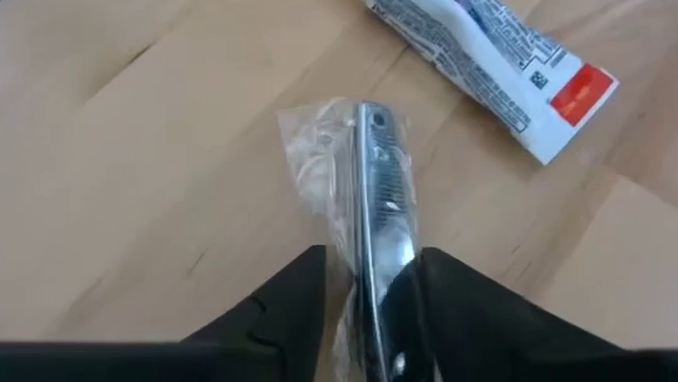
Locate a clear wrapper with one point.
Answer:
(377, 202)

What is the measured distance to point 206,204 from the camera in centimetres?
10.5

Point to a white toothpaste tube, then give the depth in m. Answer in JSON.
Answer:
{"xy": [485, 45], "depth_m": 0.109}

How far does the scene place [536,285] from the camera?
10.0 centimetres

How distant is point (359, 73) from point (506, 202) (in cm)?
5.5

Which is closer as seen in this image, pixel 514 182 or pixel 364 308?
pixel 364 308

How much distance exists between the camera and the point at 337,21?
12.4cm

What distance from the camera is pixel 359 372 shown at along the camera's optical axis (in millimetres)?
88

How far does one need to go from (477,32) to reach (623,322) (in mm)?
82

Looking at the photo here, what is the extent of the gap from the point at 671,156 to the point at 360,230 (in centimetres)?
9.3

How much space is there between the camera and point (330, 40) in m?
0.12

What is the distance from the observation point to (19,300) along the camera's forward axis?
0.319ft

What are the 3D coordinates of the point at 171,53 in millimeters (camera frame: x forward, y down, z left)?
(120, -40, 49)

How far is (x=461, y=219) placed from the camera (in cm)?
10.5

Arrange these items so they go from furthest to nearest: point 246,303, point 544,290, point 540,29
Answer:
1. point 540,29
2. point 544,290
3. point 246,303

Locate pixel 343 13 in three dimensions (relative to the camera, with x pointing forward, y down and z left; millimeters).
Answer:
(125, -54, -1)

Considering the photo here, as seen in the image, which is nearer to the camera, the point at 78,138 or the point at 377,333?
the point at 377,333

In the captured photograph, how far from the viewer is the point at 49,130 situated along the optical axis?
0.365 feet
